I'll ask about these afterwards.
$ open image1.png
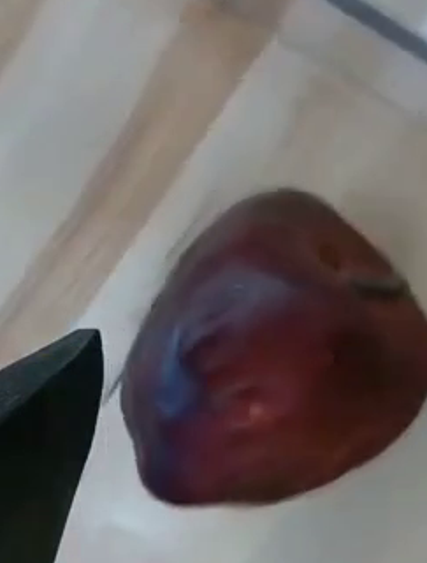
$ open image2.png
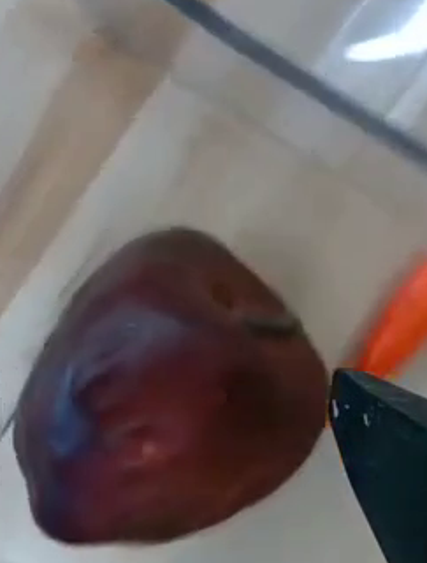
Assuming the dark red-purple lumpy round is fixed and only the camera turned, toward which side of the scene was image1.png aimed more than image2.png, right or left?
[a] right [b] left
[b] left
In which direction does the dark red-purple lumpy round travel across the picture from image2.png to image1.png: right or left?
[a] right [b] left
[a] right
